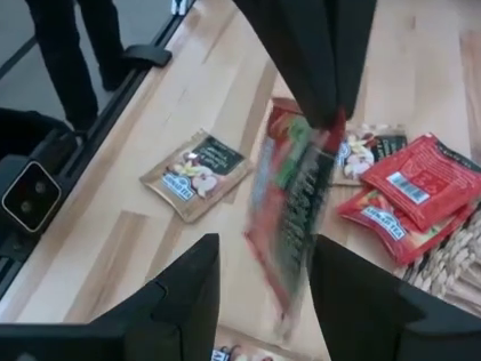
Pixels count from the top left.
**Question:** To point the jaws dead-on at the red tea sachet at pixel (290, 208), how much should they move horizontally and vertically in the gripper frame, in inches?
**Answer:** 0.3 inches to the right and 0.4 inches up

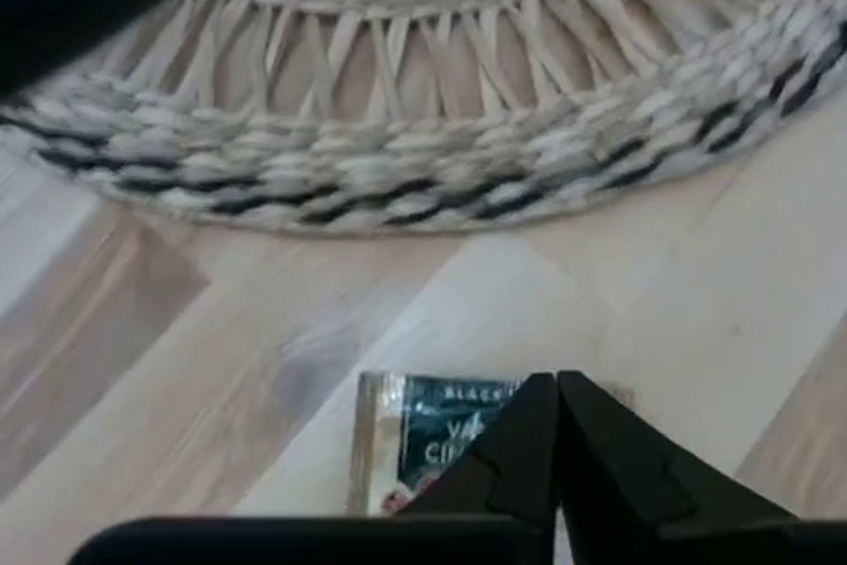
**Question:** To point the jaws dead-on at the sachet at pixel (410, 445), how much should they move horizontally and vertically in the gripper frame, in inches?
**Answer:** 1.3 inches to the left and 1.1 inches down

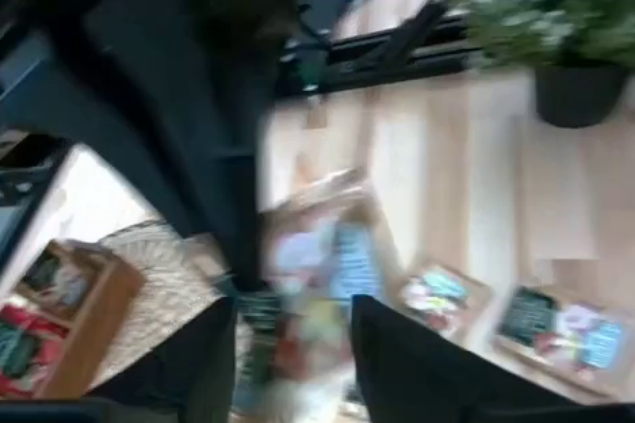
**Question:** To point the jaws dead-on at the potted plant at pixel (558, 35), how much should they move horizontally and vertically in the gripper frame, in inches?
**Answer:** 7.2 inches to the right and 3.3 inches up

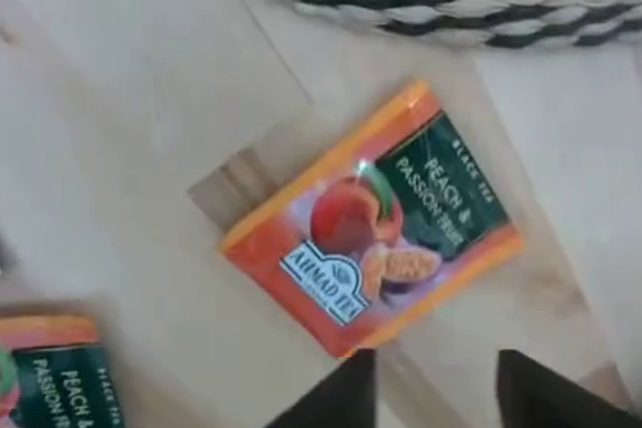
**Question:** To point the jaws dead-on at the orange peach tea sachet at pixel (374, 220), how much should they move horizontally and vertically in the gripper frame, in inches?
**Answer:** 0.6 inches to the left and 0.7 inches up

